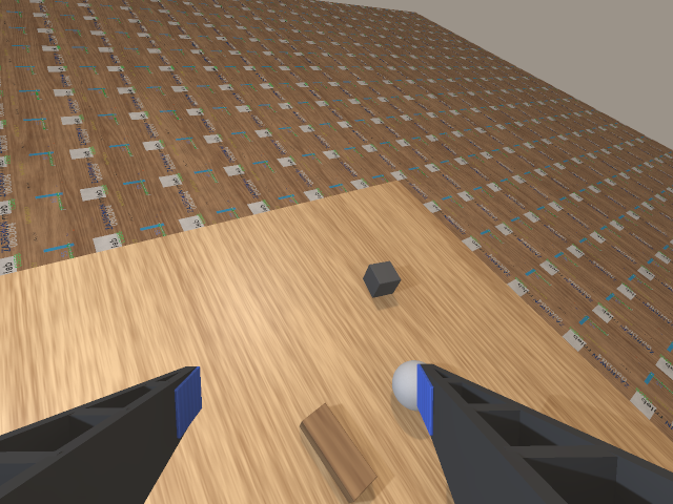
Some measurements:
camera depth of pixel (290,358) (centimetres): 31
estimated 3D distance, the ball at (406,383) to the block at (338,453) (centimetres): 8
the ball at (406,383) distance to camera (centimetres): 28
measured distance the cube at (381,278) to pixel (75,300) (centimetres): 30
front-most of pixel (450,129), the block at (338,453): block at (338,453)
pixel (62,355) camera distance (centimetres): 27
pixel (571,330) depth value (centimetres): 133
